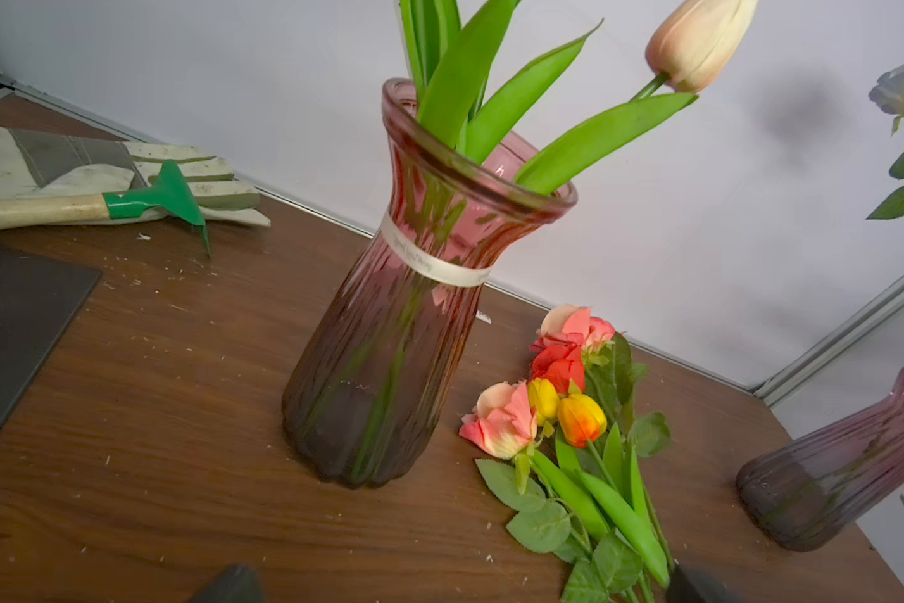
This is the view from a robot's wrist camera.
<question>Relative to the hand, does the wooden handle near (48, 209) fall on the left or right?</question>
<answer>Left</answer>
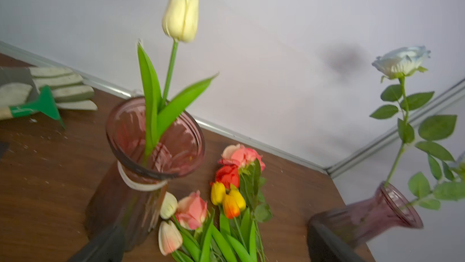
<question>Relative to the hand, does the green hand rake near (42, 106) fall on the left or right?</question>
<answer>Left</answer>
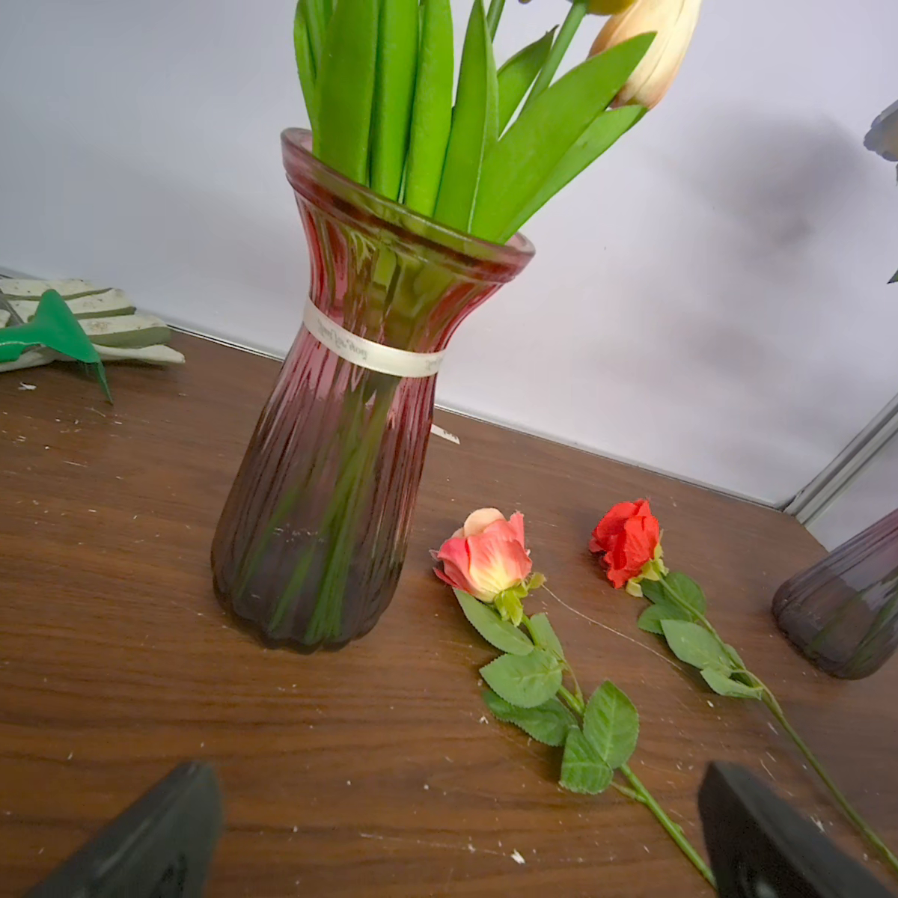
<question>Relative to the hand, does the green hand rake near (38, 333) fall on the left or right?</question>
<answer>Left</answer>
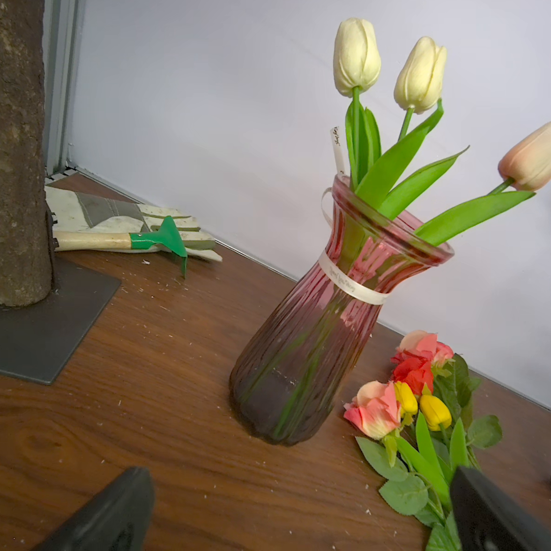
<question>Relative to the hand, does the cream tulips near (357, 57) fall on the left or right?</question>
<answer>Right</answer>
